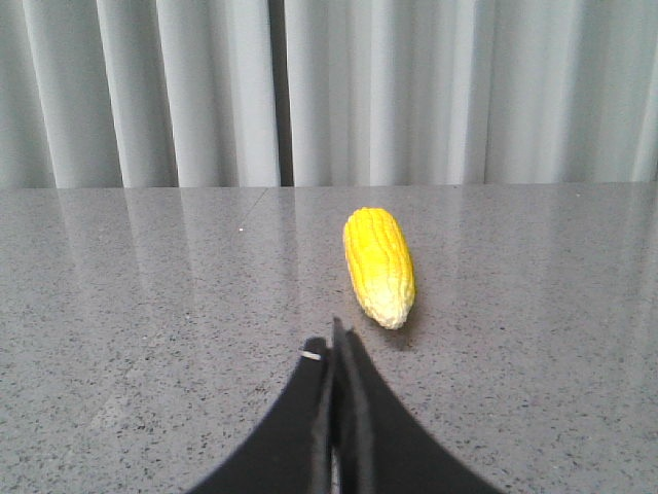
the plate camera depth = not in view
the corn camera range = 354 mm
